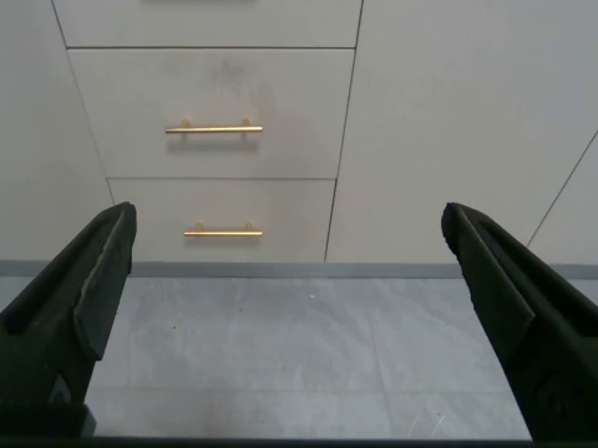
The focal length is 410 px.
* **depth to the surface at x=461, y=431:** 744mm
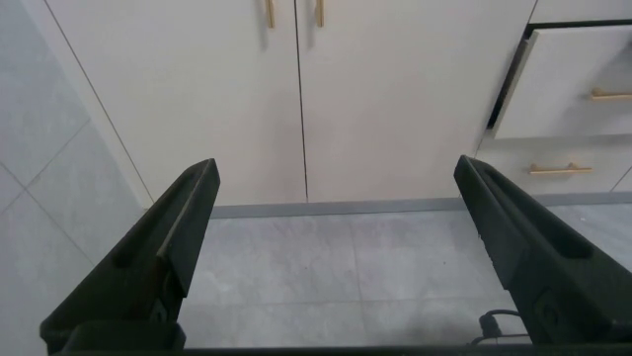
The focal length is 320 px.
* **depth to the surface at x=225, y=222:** 984mm
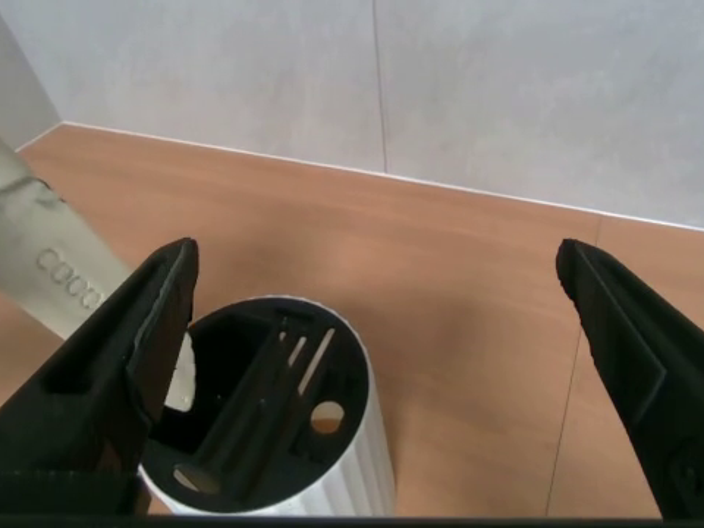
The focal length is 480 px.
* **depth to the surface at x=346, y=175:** 785mm
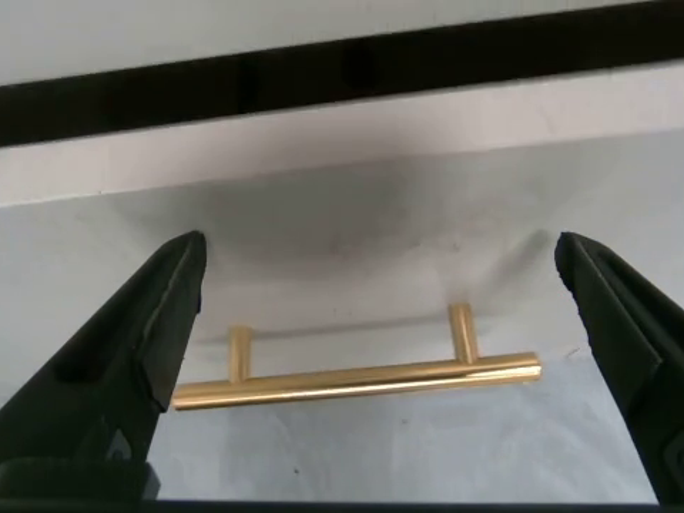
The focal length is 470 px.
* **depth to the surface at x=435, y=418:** 594mm
